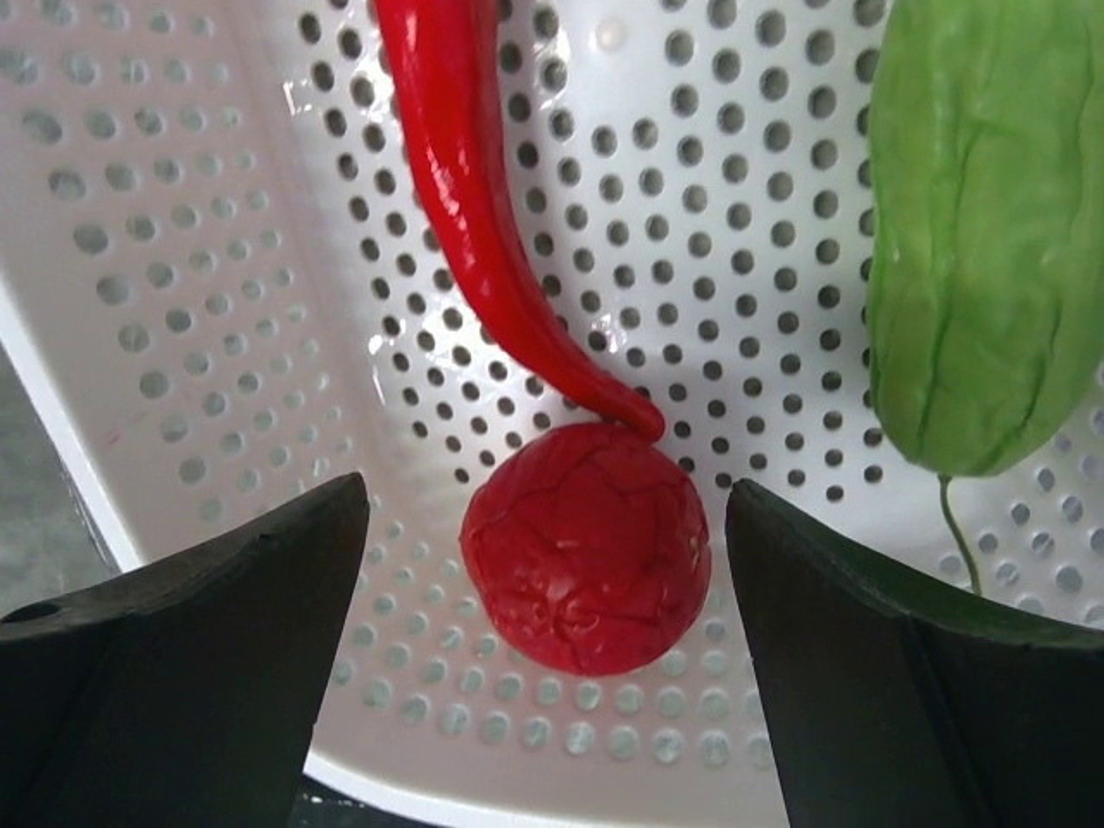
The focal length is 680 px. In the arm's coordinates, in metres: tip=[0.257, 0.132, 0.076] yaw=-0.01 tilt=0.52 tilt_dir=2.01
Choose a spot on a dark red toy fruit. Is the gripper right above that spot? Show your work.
Dark red toy fruit: pixel (583, 539)
Going straight down, the gripper lands at: (568, 447)
Gap right in the image: about 0.009 m
Gap up in the image: about -0.014 m
Image right, in the arm's axes = (cos(yaw), sin(yaw)) = (cos(-0.01), sin(-0.01)) = (1.000, -0.010)
Image up, in the arm's axes = (-sin(yaw), cos(yaw)) = (0.010, 1.000)
Move = gap right * image right + gap up * image up = 0.009 * (1.000, -0.010) + (-0.014) * (0.010, 1.000) = (0.009, -0.014) m
Goal = tip + move = (0.257, 0.132) + (0.009, -0.014) = (0.266, 0.118) m
Length of the move = sqrt(0.009^2 + (-0.014)^2) = 0.017 m
Lined up (within 0.02 m)? 0.017 < 0.02, so yes
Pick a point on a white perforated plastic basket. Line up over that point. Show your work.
White perforated plastic basket: pixel (238, 326)
Going straight down, the gripper lands at: (568, 447)
Gap right in the image: about -0.092 m
Gap up in the image: about 0.025 m
Image right, in the arm's axes = (cos(yaw), sin(yaw)) = (cos(-0.01), sin(-0.01)) = (1.000, -0.010)
Image up, in the arm's axes = (-sin(yaw), cos(yaw)) = (0.010, 1.000)
Move = gap right * image right + gap up * image up = -0.092 * (1.000, -0.010) + 0.025 * (0.010, 1.000) = (-0.092, 0.026) m
Goal = tip + move = (0.257, 0.132) + (-0.092, 0.026) = (0.165, 0.158) m
Length of the move = sqrt((-0.092)^2 + 0.026^2) = 0.096 m
Lined up before the move (within 0.02 m)? 0.096 >= 0.02, so no
